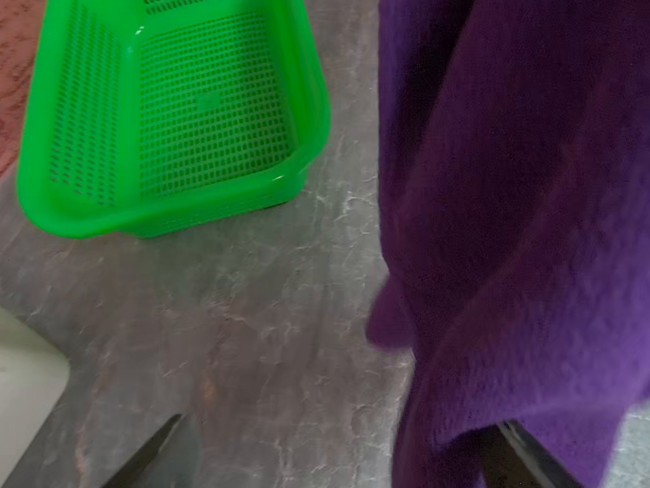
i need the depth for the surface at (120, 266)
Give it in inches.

About 15.0 inches from the camera.

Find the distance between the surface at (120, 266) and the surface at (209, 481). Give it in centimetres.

It's about 21.0 centimetres.

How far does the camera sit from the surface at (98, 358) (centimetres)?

About 35.0 centimetres from the camera.

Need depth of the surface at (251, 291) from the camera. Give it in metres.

0.353 metres, roughly.

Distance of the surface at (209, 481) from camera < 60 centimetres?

yes

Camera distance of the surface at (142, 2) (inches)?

About 19.1 inches.

